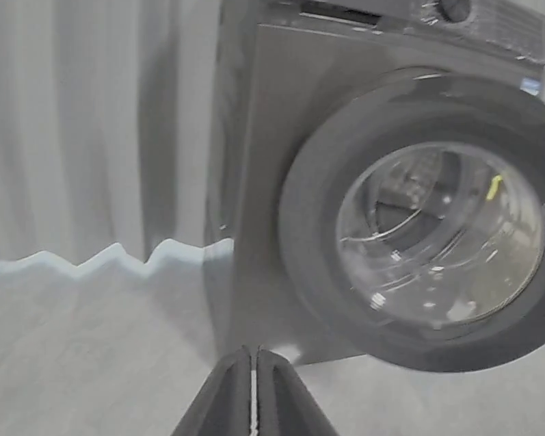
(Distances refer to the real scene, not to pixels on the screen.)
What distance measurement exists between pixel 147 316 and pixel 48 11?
0.772 meters

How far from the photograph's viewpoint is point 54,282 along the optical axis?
0.908 meters

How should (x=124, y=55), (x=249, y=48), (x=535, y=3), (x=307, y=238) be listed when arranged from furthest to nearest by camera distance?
(x=535, y=3)
(x=124, y=55)
(x=307, y=238)
(x=249, y=48)

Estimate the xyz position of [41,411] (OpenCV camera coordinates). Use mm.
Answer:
(-454, 410, 597)

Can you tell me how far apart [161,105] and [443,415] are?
1.011 m

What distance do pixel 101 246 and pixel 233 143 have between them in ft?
2.193

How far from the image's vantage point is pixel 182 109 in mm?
870

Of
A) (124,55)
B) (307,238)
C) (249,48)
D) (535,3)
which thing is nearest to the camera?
(249,48)

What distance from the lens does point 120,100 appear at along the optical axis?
76.7cm

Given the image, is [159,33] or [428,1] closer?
[428,1]

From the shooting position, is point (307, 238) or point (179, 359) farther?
point (179, 359)

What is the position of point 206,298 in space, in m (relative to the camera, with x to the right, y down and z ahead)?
(-0.182, 0.228, 0.979)

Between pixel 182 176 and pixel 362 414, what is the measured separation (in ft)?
2.452

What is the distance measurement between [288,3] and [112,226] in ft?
2.726

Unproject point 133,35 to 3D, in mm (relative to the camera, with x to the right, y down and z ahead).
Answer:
(-306, -399, 679)

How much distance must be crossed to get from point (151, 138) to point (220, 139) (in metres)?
0.270

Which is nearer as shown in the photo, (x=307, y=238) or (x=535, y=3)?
(x=307, y=238)

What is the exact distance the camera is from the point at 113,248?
1.050 meters

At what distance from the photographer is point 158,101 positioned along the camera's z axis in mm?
825

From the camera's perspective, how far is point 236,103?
0.521 metres

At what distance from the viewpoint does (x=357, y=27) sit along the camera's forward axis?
435 millimetres

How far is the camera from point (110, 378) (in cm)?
70.9

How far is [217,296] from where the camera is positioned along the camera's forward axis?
774 mm
